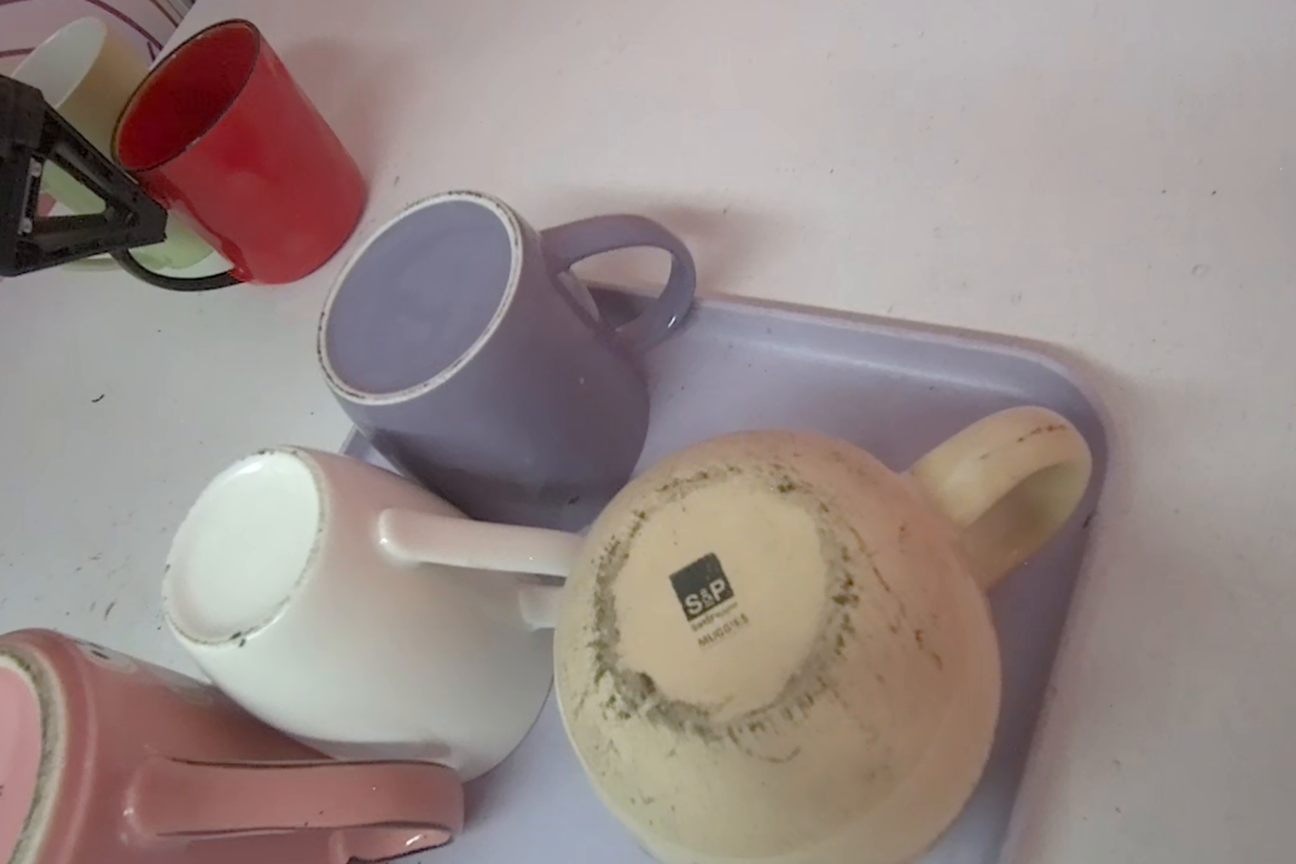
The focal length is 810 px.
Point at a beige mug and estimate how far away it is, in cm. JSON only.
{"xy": [778, 665], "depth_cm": 15.2}
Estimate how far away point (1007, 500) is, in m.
0.204
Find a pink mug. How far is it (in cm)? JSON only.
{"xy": [50, 840], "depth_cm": 17.4}
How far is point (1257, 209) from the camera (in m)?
0.244
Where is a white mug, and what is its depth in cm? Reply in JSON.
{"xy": [337, 614], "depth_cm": 19.8}
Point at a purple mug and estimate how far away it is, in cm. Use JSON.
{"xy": [464, 351], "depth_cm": 22.7}
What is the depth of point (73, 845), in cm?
17.6
